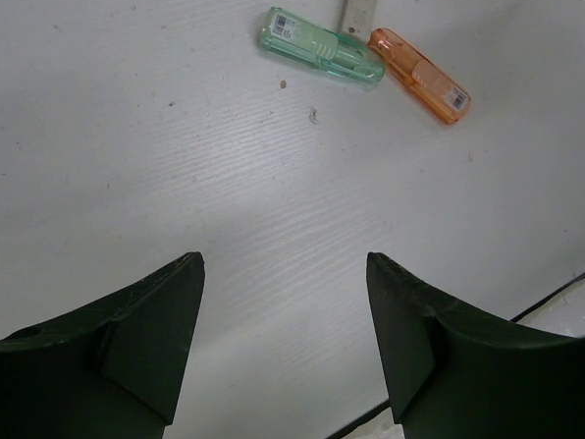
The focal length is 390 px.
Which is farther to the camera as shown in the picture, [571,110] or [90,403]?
[571,110]

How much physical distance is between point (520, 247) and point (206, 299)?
22.3 cm

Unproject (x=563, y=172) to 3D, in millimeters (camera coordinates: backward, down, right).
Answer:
(-295, -37, 212)

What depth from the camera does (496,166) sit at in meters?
0.278

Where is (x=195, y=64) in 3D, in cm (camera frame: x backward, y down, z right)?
(-23.1, -9.3, -5.8)

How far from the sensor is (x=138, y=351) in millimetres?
91

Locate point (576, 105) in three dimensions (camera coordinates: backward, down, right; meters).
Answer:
(-0.308, -0.093, 0.233)

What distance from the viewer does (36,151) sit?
20.3 cm

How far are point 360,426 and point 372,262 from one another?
14.3cm

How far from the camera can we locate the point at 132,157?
0.704ft

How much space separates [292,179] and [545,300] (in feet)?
0.674

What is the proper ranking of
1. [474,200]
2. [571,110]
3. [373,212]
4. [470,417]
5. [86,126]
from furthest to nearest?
[571,110]
[474,200]
[373,212]
[86,126]
[470,417]

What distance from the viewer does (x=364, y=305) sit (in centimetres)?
23.8

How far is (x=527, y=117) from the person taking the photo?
0.960ft

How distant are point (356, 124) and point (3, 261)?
21.4 centimetres

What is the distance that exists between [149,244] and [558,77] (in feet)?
1.105

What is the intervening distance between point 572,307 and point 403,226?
145 mm

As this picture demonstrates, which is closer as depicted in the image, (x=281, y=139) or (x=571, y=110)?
(x=281, y=139)

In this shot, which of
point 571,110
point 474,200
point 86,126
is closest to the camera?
point 86,126

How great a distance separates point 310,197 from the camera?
23.8 centimetres

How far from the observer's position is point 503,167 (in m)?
0.280

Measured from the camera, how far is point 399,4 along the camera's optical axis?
276 mm

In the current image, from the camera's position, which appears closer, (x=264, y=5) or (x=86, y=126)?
(x=86, y=126)
